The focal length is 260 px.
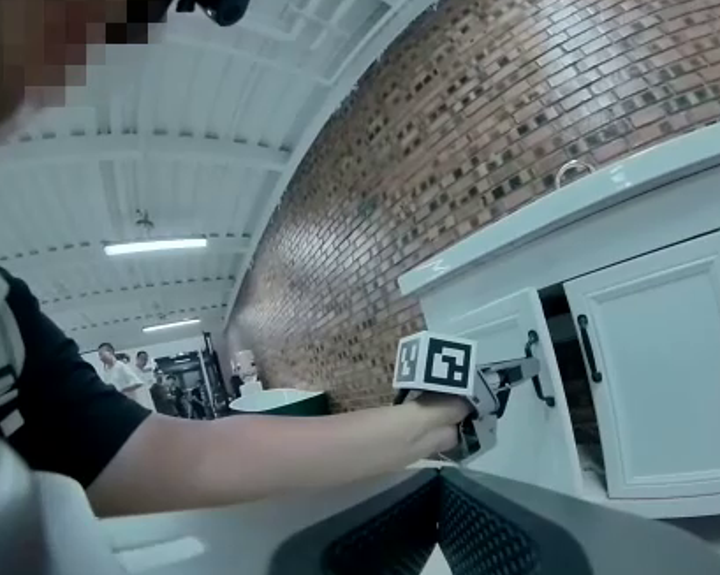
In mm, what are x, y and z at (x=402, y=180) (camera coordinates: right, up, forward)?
(194, 549, 1342)

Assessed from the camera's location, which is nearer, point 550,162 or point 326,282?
point 550,162

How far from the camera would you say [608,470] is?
274 mm

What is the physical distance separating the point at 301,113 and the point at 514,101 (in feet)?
6.387

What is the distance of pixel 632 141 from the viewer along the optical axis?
507 millimetres

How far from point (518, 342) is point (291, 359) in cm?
267.5

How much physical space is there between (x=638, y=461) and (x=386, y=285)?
1.318m

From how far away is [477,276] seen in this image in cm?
53.1

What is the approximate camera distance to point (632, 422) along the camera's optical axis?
257 mm

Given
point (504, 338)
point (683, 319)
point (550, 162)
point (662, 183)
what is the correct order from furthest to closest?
point (550, 162)
point (504, 338)
point (662, 183)
point (683, 319)

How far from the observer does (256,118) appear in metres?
2.288

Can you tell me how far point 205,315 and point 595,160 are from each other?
5.607 m

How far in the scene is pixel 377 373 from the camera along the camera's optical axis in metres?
1.587

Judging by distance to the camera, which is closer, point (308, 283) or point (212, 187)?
point (308, 283)

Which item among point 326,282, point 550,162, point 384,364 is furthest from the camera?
point 326,282

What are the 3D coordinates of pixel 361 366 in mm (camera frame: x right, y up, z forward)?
(-2, -512, 1714)

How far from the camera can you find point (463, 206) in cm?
104.5

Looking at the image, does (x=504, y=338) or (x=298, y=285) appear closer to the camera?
(x=504, y=338)

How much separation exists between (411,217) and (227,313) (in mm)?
4512

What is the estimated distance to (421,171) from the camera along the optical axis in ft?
4.053

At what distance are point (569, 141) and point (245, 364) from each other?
13.549 ft

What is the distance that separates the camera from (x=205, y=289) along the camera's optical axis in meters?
4.807

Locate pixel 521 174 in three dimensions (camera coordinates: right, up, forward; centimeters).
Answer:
(55.0, 43.5, 83.1)
